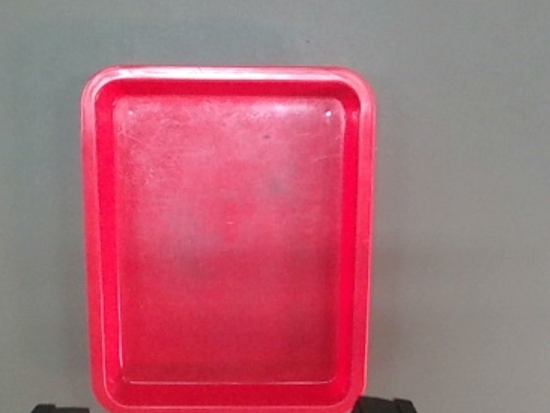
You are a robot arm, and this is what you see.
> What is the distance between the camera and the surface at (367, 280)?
21.8 inches
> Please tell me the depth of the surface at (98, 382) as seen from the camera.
21.6 inches
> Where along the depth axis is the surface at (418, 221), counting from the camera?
22.6 inches
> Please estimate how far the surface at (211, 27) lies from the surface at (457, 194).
11.2 inches
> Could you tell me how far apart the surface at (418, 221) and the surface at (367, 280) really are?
3.1 inches
